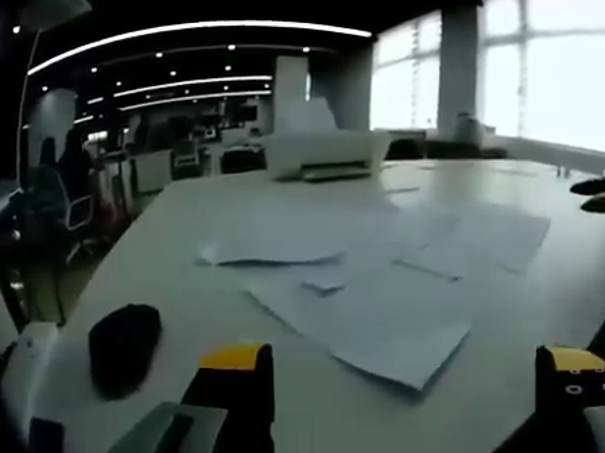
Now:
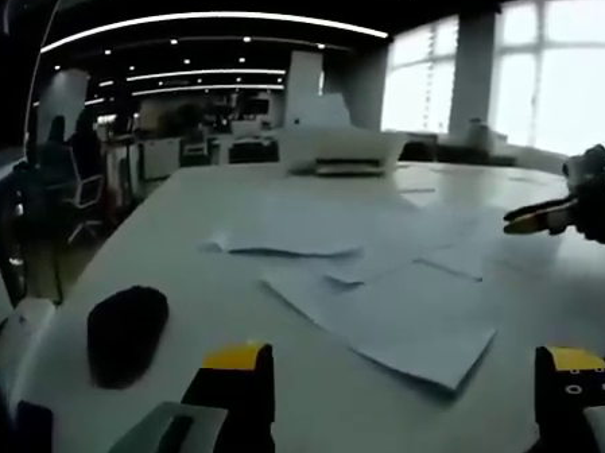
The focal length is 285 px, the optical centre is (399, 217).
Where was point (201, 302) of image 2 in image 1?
[192, 314]
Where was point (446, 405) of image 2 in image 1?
[414, 403]
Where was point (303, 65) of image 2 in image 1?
[289, 69]
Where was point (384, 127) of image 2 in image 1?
[373, 126]
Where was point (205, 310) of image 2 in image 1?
[196, 322]
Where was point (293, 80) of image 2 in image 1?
[279, 85]
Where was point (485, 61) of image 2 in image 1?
[470, 54]
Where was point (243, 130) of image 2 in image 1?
[232, 138]
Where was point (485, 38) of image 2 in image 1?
[469, 31]
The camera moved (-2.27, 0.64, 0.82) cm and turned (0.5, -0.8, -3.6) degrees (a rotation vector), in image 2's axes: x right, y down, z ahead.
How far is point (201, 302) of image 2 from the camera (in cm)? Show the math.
Same point in image 1: (192, 314)
Lens distortion: too large to triangulate
Depth ≈ 19.8 cm
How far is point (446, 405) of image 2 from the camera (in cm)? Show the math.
Same point in image 1: (414, 403)
Lens distortion: too large to triangulate
Depth ≈ 14.2 cm
